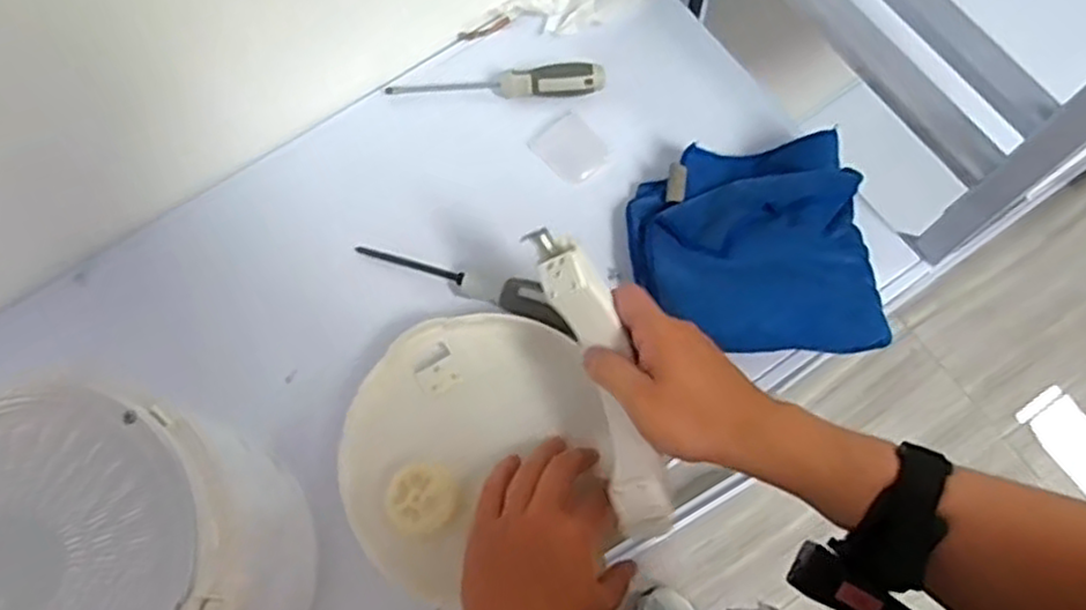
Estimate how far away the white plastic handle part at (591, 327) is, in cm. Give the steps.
Opposite edges: (544, 227), (648, 536)
Actual size across the view ~ 20.5 cm
Size in the image = sqrt((648 - 544)**2 + (536 - 227)**2) = 326 px
Focal length ~ 780 px
Depth = focal length * actual size / size in the image = 780 * 20.5 / 326 = 49.0 cm
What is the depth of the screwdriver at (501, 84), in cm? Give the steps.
Opposite edges: (383, 93), (605, 75)
Actual size across the view ~ 19.2 cm
Size in the image = sqrt((605 - 383)**2 + (93 - 75)**2) = 223 px
Depth = focal length * actual size / size in the image = 780 * 19.2 / 223 = 67.2 cm
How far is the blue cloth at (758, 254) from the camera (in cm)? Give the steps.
Opposite edges: (626, 246), (867, 246)
Actual size across the view ~ 18.6 cm
Size in the image = 867 - 626 = 241 px
Depth = focal length * actual size / size in the image = 780 * 18.6 / 241 = 60.2 cm
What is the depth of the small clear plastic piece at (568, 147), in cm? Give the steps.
Opposite edges: (548, 124), (593, 175)
Actual size across the view ~ 5.8 cm
Size in the image = sqrt((593 - 548)**2 + (175 - 124)**2) = 68 px
Depth = focal length * actual size / size in the image = 780 * 5.8 / 68 = 66.5 cm
